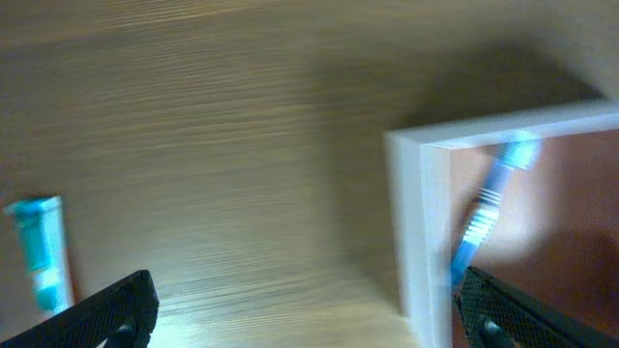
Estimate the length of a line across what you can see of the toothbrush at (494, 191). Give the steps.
Actual span ≈ 13.5 cm
Opposite edges: (450, 264), (529, 135)
Span in the image = √((529 − 450)² + (264 − 135)²) = 151 px
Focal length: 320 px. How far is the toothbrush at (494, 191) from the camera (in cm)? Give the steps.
Distance = focal length × actual span ÷ span in the image = 320 × 13.5 ÷ 151 = 28.6 cm
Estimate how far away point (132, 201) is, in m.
0.285
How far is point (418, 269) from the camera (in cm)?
25.1
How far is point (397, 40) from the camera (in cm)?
25.6
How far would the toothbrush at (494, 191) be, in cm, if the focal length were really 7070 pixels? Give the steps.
Distance = focal length × actual span ÷ span in the image = 7070 × 13.5 ÷ 151 = 632.1 cm
